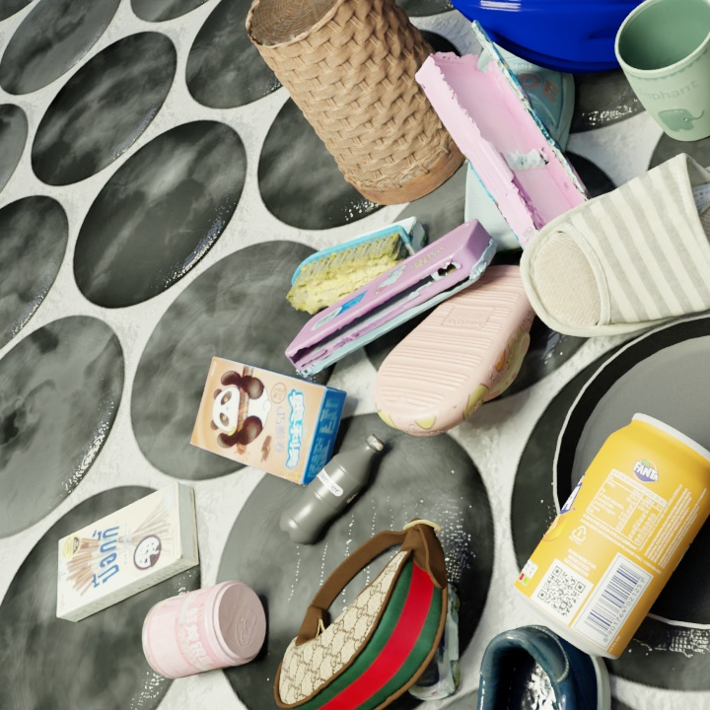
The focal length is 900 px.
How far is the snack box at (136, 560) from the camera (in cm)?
85.2
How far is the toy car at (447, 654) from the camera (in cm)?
67.1
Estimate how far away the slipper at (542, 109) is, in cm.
83.4
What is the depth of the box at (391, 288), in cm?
79.0
